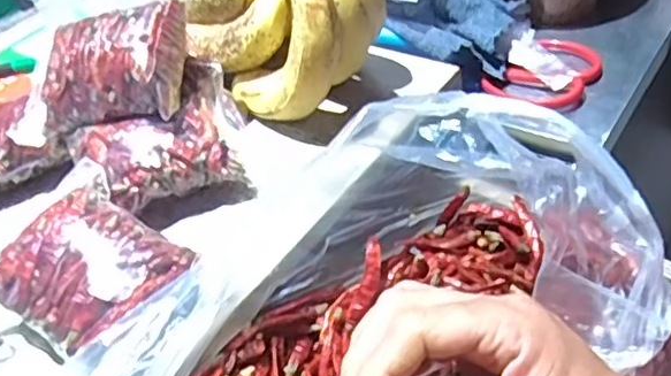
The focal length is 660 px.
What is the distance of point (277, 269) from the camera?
376 millimetres

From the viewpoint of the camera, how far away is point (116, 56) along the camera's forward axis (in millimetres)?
413

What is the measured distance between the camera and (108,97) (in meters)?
0.41

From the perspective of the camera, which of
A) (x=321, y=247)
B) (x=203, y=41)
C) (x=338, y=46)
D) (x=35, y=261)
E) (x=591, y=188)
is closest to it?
(x=591, y=188)

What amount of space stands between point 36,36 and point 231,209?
0.33 metres

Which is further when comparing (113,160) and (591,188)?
(113,160)

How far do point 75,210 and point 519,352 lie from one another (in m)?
0.24

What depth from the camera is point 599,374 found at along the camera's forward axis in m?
0.25

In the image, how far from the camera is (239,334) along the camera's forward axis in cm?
37.9

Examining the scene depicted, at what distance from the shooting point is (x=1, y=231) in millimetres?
459

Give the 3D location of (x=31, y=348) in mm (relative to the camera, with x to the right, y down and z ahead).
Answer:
(-162, 86, 376)

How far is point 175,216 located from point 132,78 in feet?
0.31

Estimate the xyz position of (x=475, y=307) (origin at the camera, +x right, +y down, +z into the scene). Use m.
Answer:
(0.055, 0.046, 0.255)

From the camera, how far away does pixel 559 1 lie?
0.59 m

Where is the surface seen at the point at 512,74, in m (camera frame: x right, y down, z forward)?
(0.148, -0.095, 0.538)

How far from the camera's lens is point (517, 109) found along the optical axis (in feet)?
0.90

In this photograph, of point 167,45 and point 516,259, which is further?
point 167,45

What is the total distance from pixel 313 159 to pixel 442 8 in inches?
7.88

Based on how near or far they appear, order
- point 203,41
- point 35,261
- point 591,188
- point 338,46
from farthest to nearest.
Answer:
1. point 203,41
2. point 338,46
3. point 35,261
4. point 591,188

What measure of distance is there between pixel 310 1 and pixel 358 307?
187mm

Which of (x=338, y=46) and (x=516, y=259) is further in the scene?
(x=338, y=46)

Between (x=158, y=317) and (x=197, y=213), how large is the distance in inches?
5.07

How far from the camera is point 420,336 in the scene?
249 millimetres
